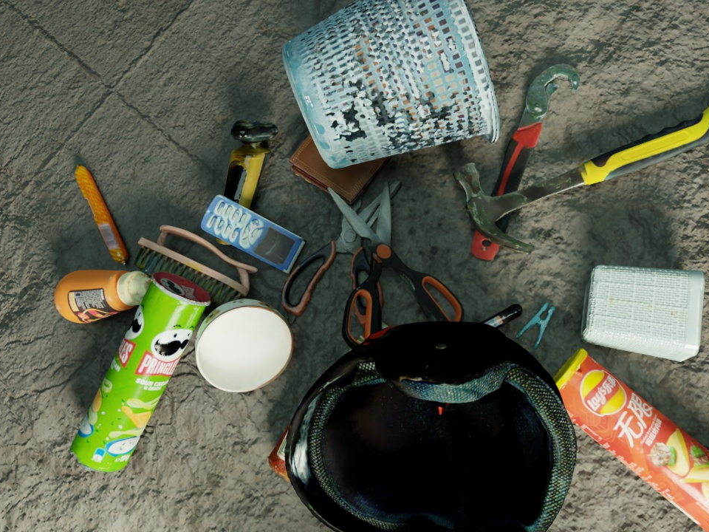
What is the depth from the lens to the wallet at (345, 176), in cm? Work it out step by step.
Opposite edges: (290, 157), (372, 180)
Actual span parallel to the image plane ≈ 10.7 cm
Span in pixels = √((372 − 290)² + (180 − 157)²) = 85 px
Focal length ≈ 680 px
Depth = focal length × actual span / span in pixels = 680 × 10.7 / 85 = 85.6 cm
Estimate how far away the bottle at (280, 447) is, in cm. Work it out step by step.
Opposite edges: (384, 327), (282, 478)
Actual span parallel to the image plane ≈ 21.1 cm
Span in pixels = √((384 − 282)² + (478 − 327)²) = 182 px
Depth = focal length × actual span / span in pixels = 680 × 21.1 / 182 = 78.8 cm
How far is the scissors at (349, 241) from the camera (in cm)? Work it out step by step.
Opposite edges: (398, 181), (286, 311)
Actual span parallel to the image plane ≈ 21.3 cm
Span in pixels = √((398 − 286)² + (311 − 181)²) = 172 px
Depth = focal length × actual span / span in pixels = 680 × 21.3 / 172 = 84.2 cm
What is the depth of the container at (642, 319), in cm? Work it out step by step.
Opposite edges: (583, 313), (702, 313)
Actual span parallel to the image plane ≈ 13.0 cm
Span in pixels = 702 − 583 = 119 px
Depth = focal length × actual span / span in pixels = 680 × 13.0 / 119 = 74.3 cm
